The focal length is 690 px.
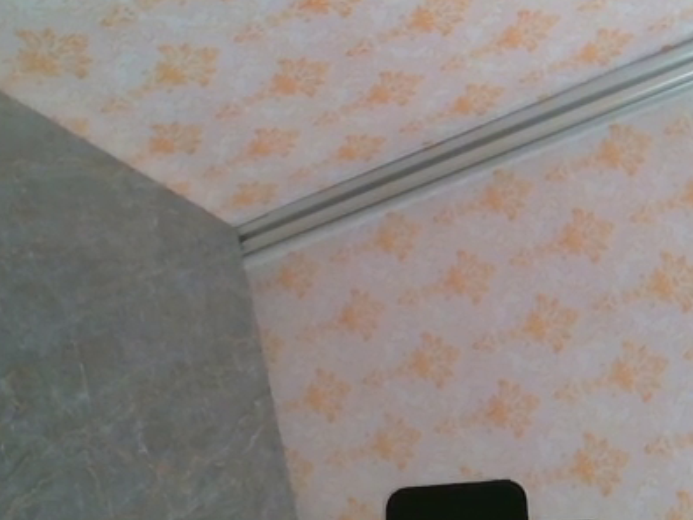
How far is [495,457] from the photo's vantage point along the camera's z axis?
2.176 feet

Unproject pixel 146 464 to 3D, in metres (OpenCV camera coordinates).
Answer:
(-0.139, 0.143, 0.475)

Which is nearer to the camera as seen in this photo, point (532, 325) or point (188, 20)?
point (188, 20)

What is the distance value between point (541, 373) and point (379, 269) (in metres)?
0.205

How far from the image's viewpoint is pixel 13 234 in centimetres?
44.0

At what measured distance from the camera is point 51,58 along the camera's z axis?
0.493 meters

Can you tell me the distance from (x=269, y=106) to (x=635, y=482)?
0.473m

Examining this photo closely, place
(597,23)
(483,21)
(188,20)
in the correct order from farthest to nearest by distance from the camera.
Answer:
(597,23) → (483,21) → (188,20)

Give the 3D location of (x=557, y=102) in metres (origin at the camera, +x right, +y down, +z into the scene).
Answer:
(0.213, -0.158, 0.703)

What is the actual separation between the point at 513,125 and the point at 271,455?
41.1 centimetres

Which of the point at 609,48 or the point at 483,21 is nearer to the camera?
the point at 483,21

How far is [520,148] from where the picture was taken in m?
0.722

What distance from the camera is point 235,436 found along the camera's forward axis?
60.1cm

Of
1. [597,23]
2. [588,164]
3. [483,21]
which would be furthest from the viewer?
[588,164]

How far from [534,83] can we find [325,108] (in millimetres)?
208

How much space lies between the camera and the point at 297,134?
66.0cm

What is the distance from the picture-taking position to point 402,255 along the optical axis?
2.471 ft

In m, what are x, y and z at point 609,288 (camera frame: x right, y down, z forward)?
(0.256, 0.028, 0.664)

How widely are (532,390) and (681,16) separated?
37.1 cm

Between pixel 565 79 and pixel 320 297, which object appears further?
pixel 320 297

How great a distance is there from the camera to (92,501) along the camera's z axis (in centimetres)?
41.5

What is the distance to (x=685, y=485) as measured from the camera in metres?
0.597

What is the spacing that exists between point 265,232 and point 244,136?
0.559 feet
